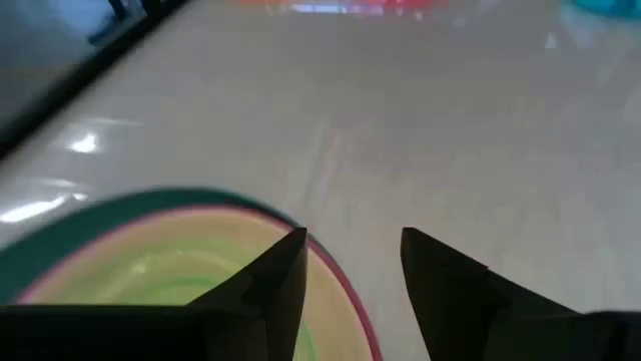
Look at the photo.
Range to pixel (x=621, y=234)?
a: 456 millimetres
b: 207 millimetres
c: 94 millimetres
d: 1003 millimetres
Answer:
b
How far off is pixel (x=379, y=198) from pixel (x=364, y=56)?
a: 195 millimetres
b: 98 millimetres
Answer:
a
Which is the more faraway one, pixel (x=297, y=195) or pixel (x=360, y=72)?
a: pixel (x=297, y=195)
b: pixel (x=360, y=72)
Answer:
b
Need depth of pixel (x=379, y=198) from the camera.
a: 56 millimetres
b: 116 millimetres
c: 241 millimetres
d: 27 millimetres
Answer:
c
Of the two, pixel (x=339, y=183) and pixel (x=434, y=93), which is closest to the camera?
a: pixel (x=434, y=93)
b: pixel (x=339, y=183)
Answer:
b
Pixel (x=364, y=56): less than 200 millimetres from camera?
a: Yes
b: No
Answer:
b
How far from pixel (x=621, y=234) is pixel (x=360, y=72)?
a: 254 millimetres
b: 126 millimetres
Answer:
a
